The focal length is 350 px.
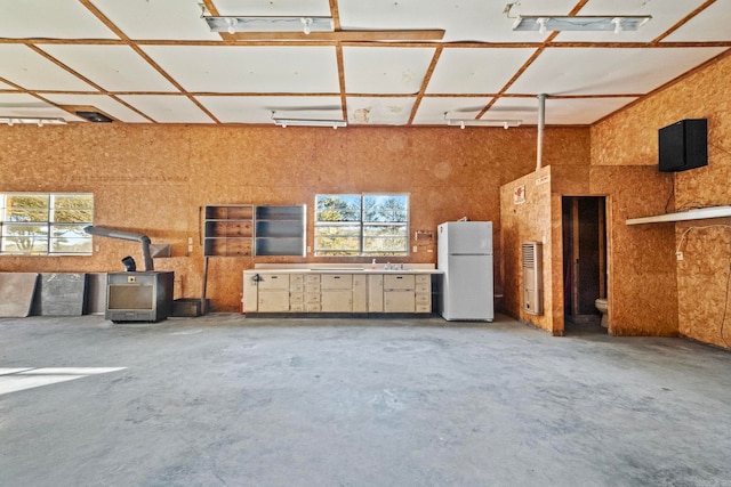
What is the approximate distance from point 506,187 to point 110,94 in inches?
267

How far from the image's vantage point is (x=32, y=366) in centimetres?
362

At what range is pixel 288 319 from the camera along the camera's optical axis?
5.98m

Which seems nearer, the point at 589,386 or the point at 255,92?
the point at 589,386

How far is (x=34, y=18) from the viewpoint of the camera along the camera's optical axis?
11.5 ft

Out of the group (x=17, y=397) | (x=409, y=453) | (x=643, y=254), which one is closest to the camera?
(x=409, y=453)

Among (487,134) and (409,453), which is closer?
(409,453)

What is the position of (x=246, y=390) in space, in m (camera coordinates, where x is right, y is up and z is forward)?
(-1.03, -1.27, 2.97)

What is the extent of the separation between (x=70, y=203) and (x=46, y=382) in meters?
4.96

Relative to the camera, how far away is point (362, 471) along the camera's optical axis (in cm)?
188

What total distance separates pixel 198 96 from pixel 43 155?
151 inches

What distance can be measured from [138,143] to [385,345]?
6143 millimetres

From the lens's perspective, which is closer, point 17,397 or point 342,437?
point 342,437

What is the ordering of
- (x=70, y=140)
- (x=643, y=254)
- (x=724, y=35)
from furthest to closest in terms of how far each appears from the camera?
1. (x=70, y=140)
2. (x=643, y=254)
3. (x=724, y=35)

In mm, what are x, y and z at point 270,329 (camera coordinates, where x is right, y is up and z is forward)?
(-1469, -1320, 5324)

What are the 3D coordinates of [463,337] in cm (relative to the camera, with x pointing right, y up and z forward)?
(136, -131, 482)

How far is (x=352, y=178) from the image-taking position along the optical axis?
6.75 metres

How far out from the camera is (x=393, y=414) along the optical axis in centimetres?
254

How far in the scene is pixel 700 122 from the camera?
4289mm

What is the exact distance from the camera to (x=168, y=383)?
3.13 metres

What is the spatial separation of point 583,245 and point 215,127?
7155 mm

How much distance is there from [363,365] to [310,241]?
3.51 metres

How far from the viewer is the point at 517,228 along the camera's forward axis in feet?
19.6
